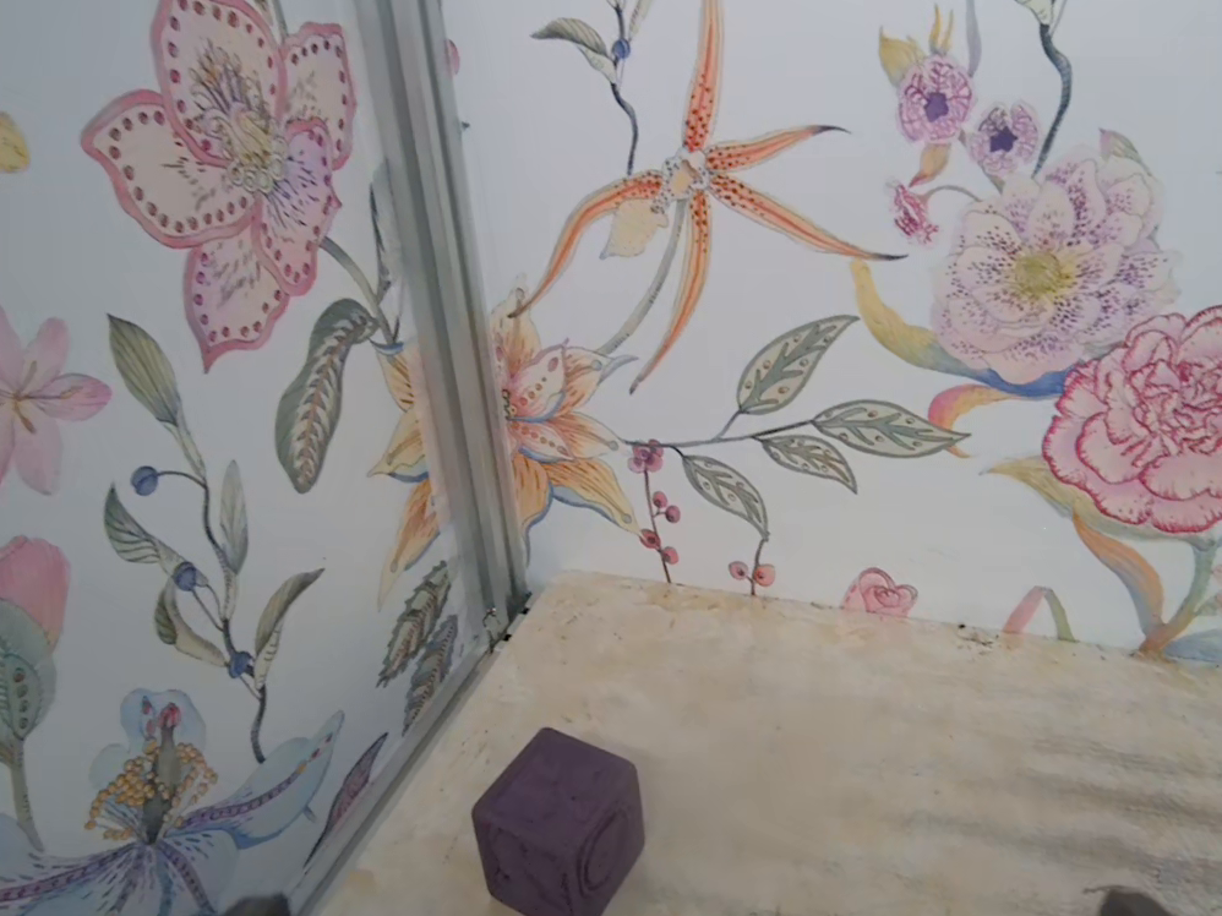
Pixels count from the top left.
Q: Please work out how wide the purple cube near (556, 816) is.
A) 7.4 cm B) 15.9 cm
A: A
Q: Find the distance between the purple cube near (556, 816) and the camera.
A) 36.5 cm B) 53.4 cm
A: A
